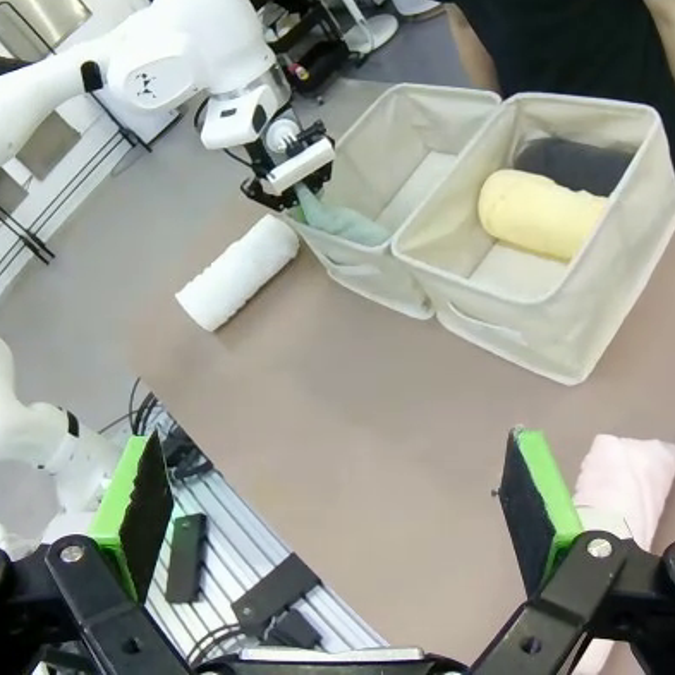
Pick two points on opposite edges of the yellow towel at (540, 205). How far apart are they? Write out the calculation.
Actual size ≈ 9.0 cm
Edge pixels: (525, 250), (550, 178)
Apparent size = √((550 − 525)² + (250 − 178)²) = 76 px
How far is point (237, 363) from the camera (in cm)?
92.9
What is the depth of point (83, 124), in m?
4.00
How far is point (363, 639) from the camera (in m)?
0.70
